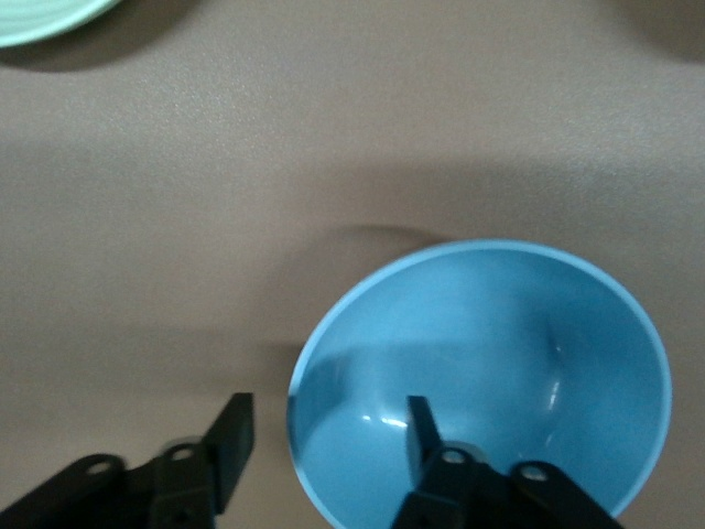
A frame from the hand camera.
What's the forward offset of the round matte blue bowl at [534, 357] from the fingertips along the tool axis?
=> Approximately 1.1 inches
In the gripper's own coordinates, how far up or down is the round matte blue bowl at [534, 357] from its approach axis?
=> Up 0.8 inches
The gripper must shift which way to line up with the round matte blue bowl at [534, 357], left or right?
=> Right
